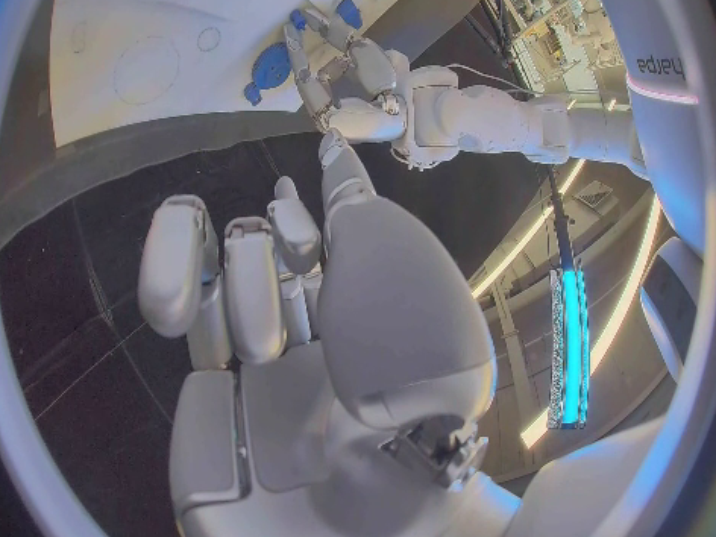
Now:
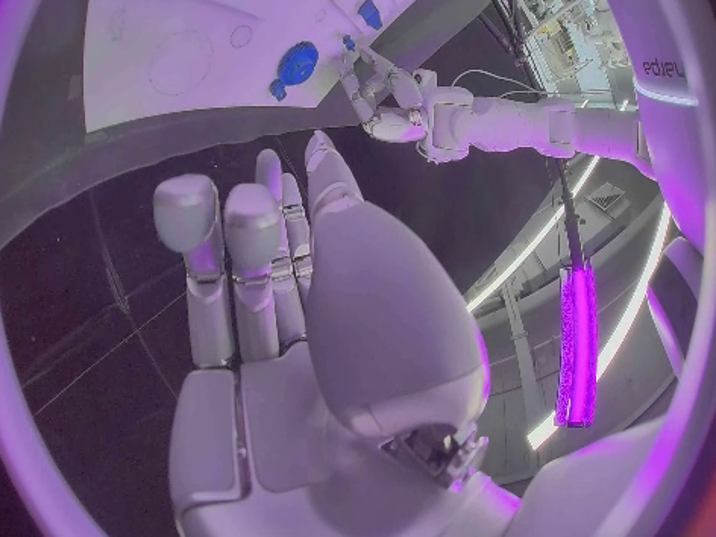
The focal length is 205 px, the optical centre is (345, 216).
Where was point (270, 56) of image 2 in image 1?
[243, 59]
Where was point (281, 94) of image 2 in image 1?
[256, 99]
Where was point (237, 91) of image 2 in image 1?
[209, 97]
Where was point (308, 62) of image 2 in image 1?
[284, 64]
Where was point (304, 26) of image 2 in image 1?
[277, 26]
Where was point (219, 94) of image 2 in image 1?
[190, 101]
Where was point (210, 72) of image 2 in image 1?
[178, 78]
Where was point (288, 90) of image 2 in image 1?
[264, 94]
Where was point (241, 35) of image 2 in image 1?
[209, 38]
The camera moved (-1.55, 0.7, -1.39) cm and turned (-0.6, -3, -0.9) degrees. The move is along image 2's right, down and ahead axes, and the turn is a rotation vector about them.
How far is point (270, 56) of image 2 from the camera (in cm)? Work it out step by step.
In image 1: (243, 59)
Lens distortion: too large to triangulate
Estimated depth ≈ 21.8 cm
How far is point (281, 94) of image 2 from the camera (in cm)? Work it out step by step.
In image 1: (256, 99)
Lens distortion: too large to triangulate
Estimated depth ≈ 26.5 cm
